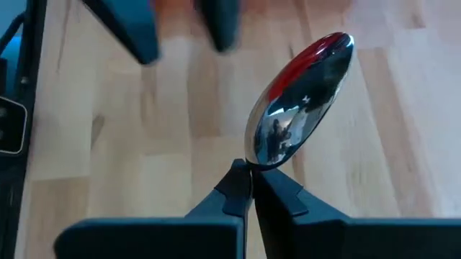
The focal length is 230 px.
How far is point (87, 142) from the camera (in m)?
0.207
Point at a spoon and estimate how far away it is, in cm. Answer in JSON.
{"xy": [301, 97], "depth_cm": 8.0}
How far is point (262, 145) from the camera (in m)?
0.084
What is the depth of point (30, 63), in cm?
22.5
